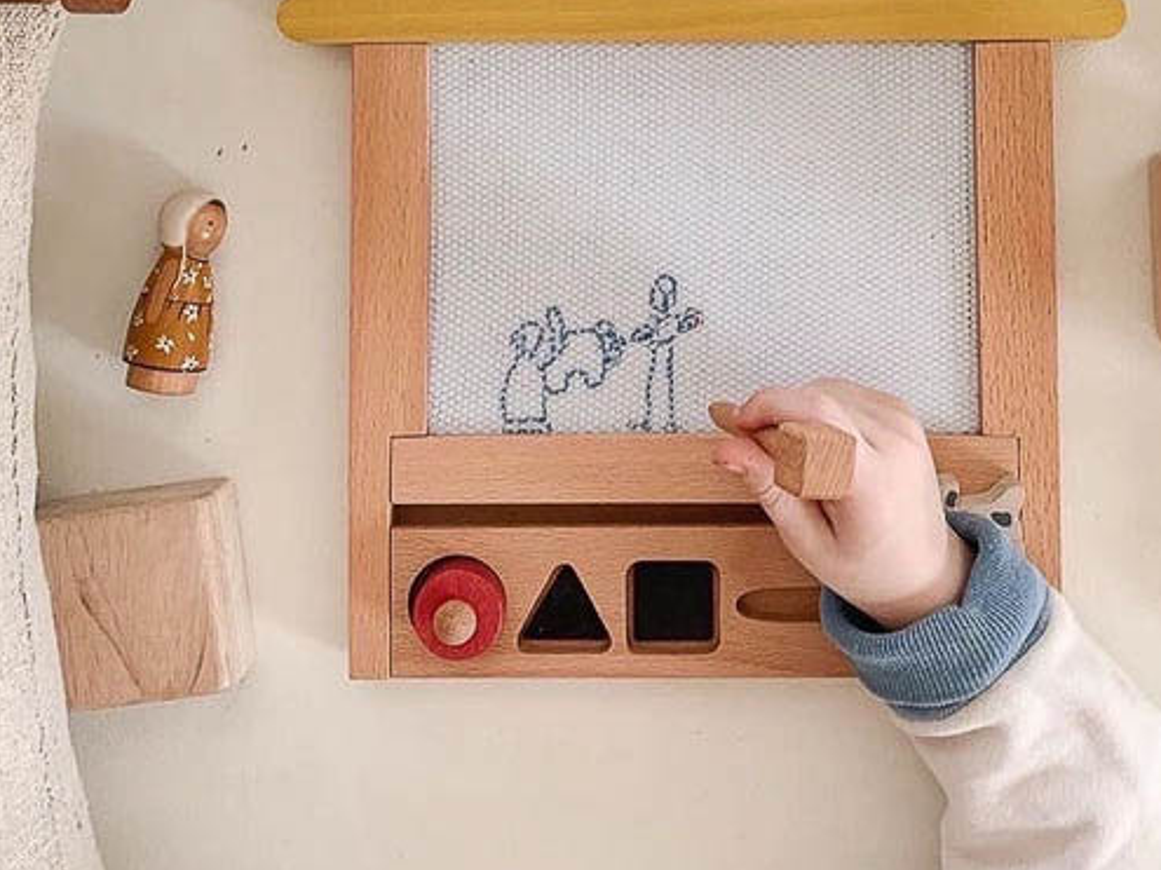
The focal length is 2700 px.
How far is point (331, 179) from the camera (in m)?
0.962
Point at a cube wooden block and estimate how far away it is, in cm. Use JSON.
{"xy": [148, 592], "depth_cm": 93.7}
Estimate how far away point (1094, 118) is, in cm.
95.4
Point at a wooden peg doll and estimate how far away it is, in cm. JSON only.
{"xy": [177, 298], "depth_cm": 93.5}
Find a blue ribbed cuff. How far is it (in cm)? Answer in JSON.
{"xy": [948, 631], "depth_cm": 89.8}
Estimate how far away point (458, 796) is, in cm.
96.0
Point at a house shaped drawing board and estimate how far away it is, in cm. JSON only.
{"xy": [632, 491], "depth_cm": 94.1}
